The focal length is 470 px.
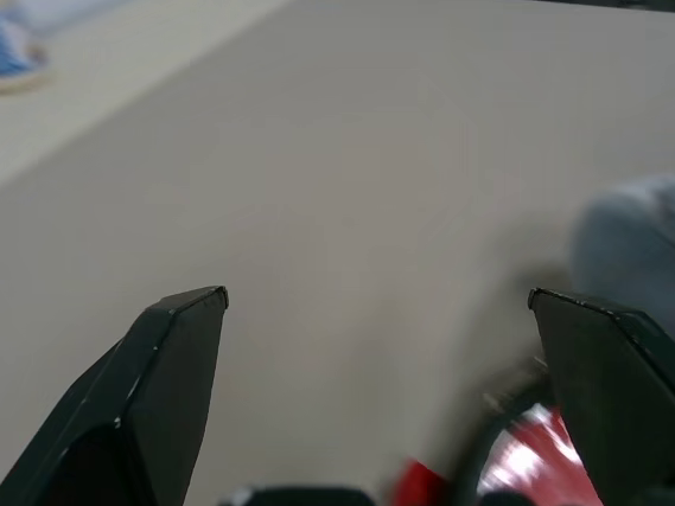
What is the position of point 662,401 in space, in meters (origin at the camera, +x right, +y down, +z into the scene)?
(0.044, 0.020, 0.062)

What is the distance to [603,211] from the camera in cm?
17.2

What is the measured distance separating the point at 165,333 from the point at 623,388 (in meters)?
0.070

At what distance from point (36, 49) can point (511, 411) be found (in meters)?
0.567

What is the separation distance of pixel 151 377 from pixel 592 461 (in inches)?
2.89

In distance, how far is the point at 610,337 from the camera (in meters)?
0.074

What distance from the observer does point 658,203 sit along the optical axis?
155 mm

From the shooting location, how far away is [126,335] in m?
0.069

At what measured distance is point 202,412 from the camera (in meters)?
0.084

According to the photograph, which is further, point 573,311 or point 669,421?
point 573,311

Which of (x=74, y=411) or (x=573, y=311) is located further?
(x=573, y=311)

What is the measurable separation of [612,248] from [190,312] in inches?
6.05

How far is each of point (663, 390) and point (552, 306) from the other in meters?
0.035

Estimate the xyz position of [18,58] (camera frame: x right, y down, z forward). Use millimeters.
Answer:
(-323, -197, 474)

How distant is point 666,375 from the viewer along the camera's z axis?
0.208 feet

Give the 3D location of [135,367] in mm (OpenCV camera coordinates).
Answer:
(-28, 16, 64)

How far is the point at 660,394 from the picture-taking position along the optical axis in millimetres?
63

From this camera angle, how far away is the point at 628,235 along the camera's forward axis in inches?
6.41

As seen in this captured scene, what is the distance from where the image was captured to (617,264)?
0.548 ft
